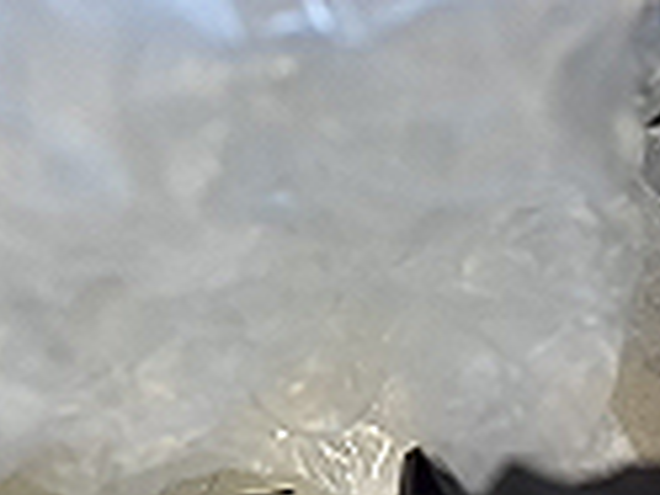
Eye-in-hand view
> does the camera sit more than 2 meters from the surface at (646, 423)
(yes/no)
no
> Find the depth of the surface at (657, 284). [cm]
The depth is 98.1 centimeters.
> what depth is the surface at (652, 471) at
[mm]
It's roughly 70 millimeters from the lens.
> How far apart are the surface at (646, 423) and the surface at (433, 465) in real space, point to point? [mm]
~1183 millimeters
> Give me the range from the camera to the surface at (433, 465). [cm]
Somewhere near 11.3 centimeters.
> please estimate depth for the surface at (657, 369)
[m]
Its depth is about 1.014 meters.
